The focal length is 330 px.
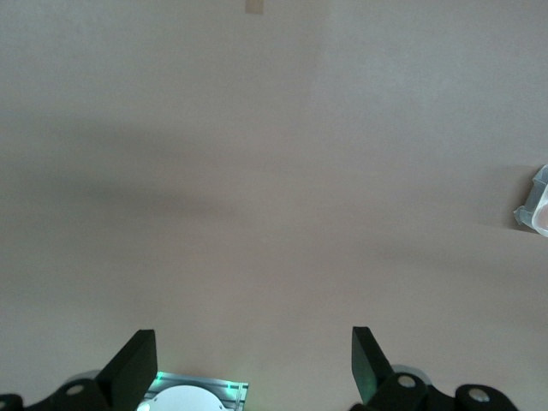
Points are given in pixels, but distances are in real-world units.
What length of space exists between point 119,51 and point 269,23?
20.4 centimetres

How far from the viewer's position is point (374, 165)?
507mm

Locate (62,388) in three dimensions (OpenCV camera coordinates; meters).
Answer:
(-0.068, 0.057, 0.105)

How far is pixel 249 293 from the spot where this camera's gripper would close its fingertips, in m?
0.418

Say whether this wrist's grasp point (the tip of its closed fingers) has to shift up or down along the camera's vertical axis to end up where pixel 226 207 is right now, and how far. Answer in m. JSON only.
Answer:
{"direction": "up", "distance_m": 0.065}

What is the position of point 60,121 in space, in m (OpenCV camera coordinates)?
(-0.306, -0.125, 0.466)

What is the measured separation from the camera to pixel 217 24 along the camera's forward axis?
0.434m

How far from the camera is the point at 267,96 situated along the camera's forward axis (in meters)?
0.467

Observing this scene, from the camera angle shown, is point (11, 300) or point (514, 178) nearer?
point (514, 178)

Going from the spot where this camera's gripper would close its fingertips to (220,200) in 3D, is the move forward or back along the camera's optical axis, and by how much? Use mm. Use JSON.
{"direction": "forward", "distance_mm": 351}

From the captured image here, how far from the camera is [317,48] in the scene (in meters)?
0.449

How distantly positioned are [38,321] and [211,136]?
1.473 ft

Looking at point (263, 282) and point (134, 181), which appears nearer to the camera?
point (134, 181)

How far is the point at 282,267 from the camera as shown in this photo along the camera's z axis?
0.558 metres

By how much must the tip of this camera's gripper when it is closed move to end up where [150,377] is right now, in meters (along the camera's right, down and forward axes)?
(-0.044, 0.010, -0.024)

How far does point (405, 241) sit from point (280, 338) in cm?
28.2

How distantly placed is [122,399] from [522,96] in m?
0.600

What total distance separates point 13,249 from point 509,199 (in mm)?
804

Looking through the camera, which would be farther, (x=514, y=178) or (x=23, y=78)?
(x=514, y=178)

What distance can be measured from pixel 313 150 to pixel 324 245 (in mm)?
158

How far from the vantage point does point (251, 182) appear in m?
0.507

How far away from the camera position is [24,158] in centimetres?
48.1

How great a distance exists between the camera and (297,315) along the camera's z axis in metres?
0.591

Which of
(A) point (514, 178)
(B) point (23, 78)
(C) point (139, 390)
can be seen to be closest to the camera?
(C) point (139, 390)

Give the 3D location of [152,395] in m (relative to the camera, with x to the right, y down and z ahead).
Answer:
(-0.240, 0.360, 0.637)

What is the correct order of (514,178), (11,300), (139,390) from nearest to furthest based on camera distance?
(139,390)
(514,178)
(11,300)

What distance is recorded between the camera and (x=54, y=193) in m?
0.500
